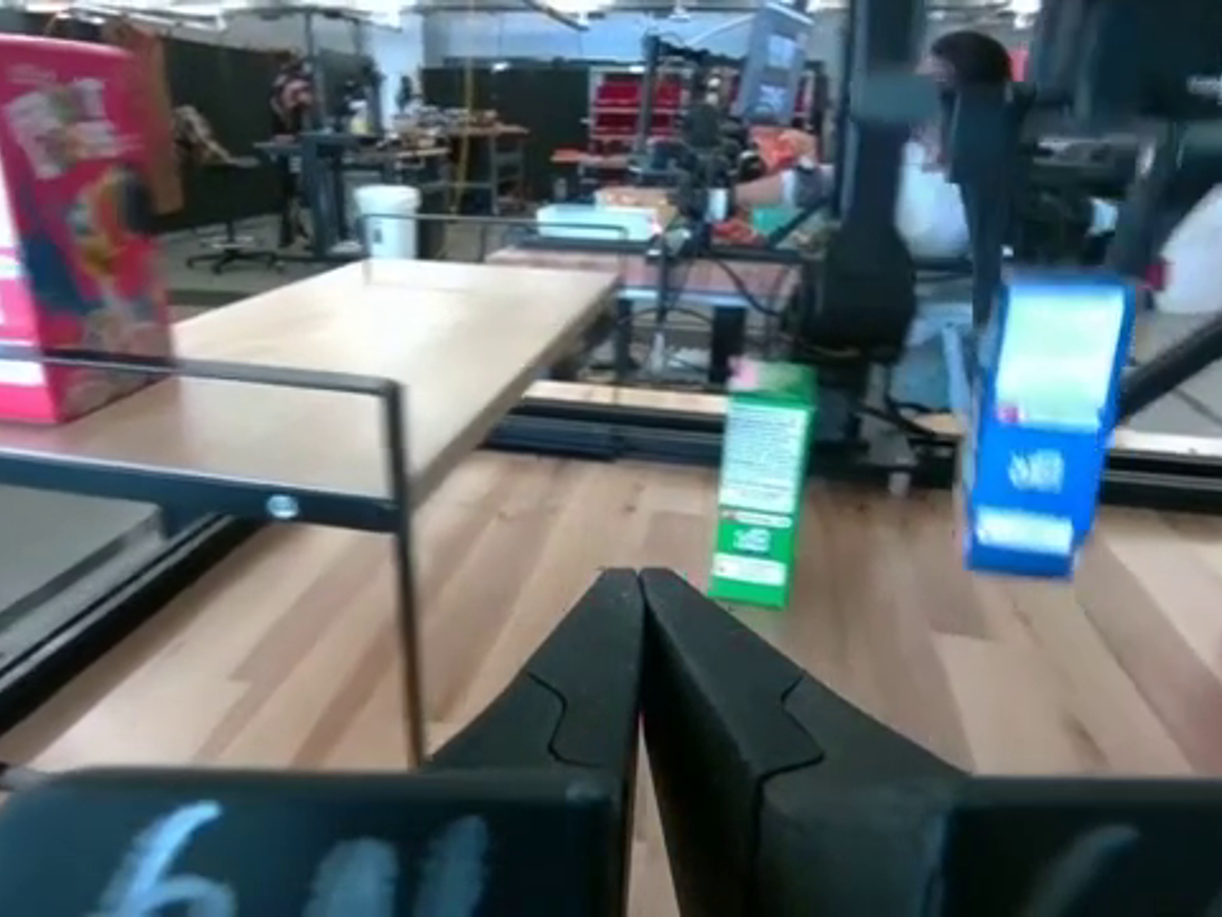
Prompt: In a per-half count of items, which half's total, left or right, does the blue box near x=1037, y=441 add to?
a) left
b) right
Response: b

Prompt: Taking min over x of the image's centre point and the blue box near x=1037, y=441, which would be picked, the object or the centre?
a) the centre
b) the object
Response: a

